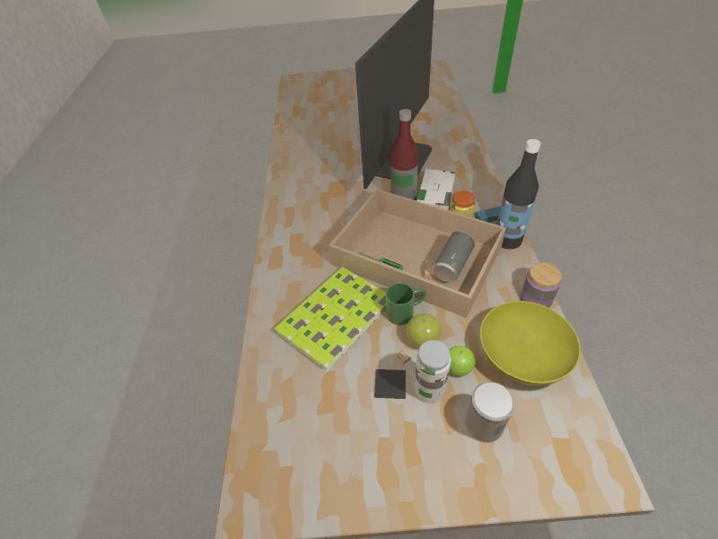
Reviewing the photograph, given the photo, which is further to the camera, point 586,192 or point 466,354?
point 586,192

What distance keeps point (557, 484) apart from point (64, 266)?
258.6 centimetres

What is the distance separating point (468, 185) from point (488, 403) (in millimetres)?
785

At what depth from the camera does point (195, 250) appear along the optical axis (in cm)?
239.7

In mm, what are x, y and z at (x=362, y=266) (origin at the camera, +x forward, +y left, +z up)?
(1096, -8, 8)

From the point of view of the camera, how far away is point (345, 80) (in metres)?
1.908

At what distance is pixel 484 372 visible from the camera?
3.037 feet

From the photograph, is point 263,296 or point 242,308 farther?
point 242,308

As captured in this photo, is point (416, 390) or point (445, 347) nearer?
point (445, 347)

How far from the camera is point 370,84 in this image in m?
1.064

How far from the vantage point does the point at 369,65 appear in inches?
40.48

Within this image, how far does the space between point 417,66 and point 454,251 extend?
68.1 centimetres

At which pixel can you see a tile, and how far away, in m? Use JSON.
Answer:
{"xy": [389, 384], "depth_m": 0.917}

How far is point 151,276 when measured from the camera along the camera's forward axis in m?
2.285

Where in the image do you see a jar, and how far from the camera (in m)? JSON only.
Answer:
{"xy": [432, 370], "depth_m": 0.793}

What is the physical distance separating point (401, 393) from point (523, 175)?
573mm

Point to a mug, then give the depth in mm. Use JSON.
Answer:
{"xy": [401, 296], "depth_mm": 1040}

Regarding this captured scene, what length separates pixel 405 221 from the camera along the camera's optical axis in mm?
1259

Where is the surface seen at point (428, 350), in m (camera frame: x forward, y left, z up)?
(0.803, -0.130, -0.152)

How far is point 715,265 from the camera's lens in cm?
209.1

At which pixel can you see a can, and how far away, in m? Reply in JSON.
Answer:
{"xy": [453, 256], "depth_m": 1.034}
